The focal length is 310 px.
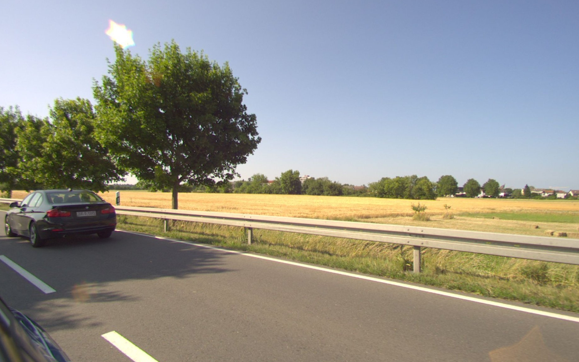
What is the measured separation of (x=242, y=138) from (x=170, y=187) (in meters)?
4.08

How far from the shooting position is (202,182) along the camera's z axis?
51.7 ft

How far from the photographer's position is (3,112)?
3133 centimetres

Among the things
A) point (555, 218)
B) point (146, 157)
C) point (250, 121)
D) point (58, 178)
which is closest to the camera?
point (146, 157)

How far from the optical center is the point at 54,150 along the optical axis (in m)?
22.1

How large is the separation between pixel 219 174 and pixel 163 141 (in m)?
3.11

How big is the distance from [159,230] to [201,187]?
5.77m

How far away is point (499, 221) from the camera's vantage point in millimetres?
40073

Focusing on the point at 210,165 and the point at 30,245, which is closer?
the point at 30,245

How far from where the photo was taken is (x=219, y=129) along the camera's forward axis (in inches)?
580

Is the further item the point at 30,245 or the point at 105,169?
the point at 105,169

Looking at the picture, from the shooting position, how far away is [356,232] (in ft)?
84.4

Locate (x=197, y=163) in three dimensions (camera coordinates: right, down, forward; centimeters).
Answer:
(-406, -75, 1370)

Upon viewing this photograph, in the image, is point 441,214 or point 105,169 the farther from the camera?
point 441,214

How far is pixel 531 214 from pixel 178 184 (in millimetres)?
57577

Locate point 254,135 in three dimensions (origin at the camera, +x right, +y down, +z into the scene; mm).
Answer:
(-1892, -2350, 16575)

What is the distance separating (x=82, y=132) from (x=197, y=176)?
39.1 feet

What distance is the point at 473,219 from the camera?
41.8 m

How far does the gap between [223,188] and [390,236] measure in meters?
14.2

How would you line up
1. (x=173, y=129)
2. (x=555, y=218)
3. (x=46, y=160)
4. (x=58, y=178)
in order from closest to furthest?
(x=173, y=129)
(x=46, y=160)
(x=58, y=178)
(x=555, y=218)

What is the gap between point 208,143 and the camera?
13936 mm

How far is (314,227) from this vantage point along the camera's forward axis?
28.3 metres

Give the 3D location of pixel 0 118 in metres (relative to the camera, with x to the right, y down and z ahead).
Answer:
(-27.51, -5.83, 29.51)
